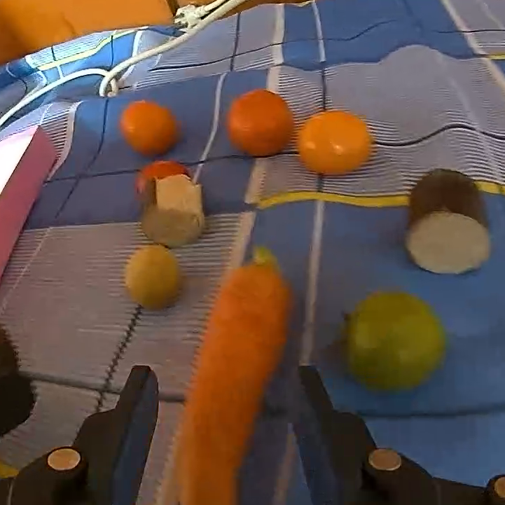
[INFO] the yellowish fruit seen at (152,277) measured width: 0.025 meters
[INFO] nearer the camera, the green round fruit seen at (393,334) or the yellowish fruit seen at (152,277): the green round fruit
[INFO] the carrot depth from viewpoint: 0.141 meters
